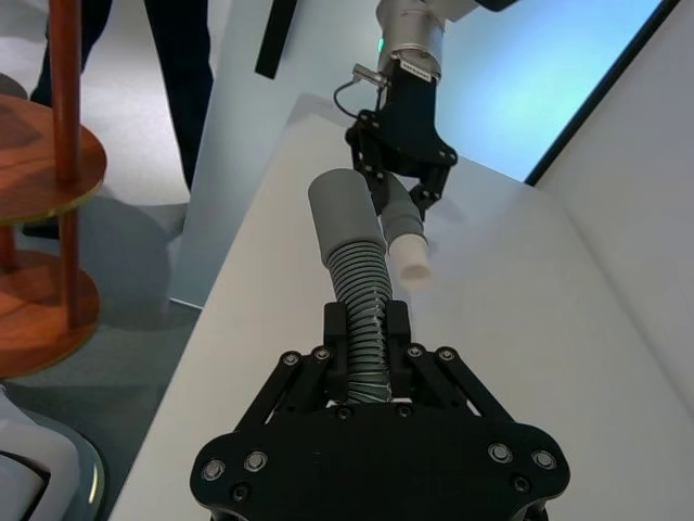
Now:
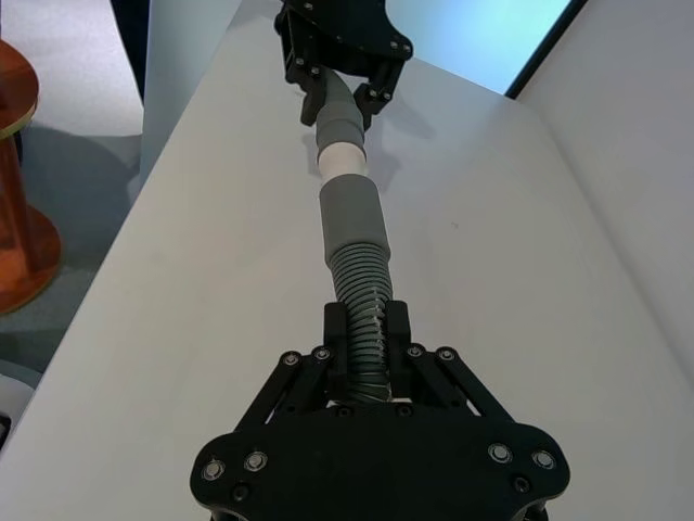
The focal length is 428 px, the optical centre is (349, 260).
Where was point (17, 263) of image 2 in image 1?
[59, 319]
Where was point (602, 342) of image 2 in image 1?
[630, 419]
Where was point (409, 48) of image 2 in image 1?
[454, 156]
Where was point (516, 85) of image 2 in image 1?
[535, 173]
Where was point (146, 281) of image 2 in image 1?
[229, 345]
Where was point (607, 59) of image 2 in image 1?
[619, 155]
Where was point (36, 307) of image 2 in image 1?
[71, 363]
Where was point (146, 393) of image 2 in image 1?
hidden
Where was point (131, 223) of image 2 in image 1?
[215, 293]
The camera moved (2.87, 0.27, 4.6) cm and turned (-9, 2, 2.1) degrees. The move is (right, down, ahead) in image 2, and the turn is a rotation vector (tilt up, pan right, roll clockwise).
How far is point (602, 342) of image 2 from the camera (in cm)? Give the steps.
Match in image 1: (630, 419)
Lens distortion: small
With the camera's turn undone = (630, 419) rotated by (9, -2, -2.1) degrees = (602, 334)
Disparity in y = 334 - 342 = -8 px, too small to triangulate
Estimated depth ≈ 37.4 cm
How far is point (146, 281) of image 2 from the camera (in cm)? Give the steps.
Match in image 1: (229, 345)
Lens distortion: small
With the camera's turn undone = (229, 345) rotated by (9, -2, -2.1) degrees = (217, 282)
Disparity in x = 217 - 146 = 71 px
Pixels from centre = 217 - 349 = -132 px
Depth = (focal length × move right - pixels from centre × move ahead) / disparity = (428 × 2.87 - (-132) × 4.6) / 71 = (1228.36 - (-607.2)) / 71 = 1835.56 / 71 = 25.9 cm
